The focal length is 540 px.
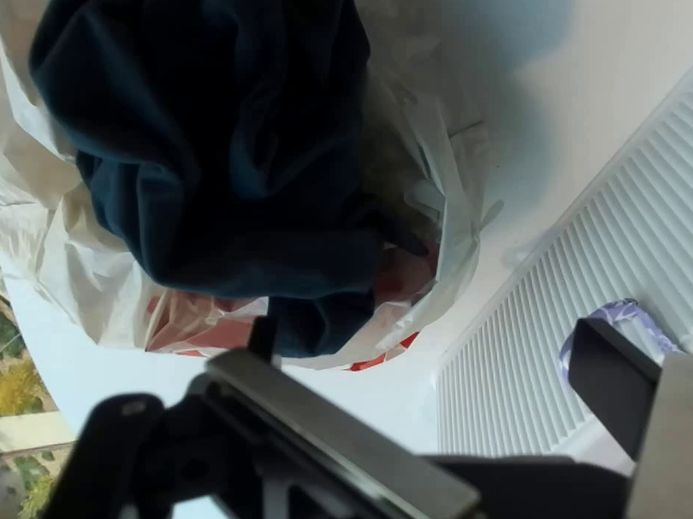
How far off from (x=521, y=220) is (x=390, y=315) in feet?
0.38

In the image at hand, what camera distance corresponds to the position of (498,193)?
0.36 m

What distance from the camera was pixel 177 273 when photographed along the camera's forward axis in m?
0.26

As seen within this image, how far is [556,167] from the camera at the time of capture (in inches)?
13.57

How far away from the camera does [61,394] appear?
0.56 m

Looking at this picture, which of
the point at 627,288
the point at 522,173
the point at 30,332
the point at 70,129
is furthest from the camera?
the point at 30,332

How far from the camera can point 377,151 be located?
0.31 metres

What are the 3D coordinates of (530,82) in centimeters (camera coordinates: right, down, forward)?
(10.6, -10.3, 32.0)

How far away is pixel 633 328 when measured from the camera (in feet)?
0.82

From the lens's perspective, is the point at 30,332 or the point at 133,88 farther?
the point at 30,332

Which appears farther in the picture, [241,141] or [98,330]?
[98,330]

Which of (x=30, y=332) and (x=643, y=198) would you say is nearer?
(x=643, y=198)

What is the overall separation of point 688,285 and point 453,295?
0.12 meters

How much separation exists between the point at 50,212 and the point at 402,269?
0.21m

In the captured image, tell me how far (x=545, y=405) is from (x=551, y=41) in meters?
0.20

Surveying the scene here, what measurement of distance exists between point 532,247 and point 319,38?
0.670 feet

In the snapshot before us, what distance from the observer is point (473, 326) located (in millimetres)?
412

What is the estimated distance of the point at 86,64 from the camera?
0.734 ft

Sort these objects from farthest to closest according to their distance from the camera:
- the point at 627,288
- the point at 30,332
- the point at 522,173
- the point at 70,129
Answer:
the point at 30,332 > the point at 522,173 > the point at 627,288 > the point at 70,129

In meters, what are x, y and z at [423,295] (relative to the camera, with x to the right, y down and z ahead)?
(0.044, 0.021, 0.315)

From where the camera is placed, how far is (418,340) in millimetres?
434

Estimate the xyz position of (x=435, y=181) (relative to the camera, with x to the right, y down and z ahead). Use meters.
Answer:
(0.048, -0.042, 0.294)

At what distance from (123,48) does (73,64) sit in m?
0.02
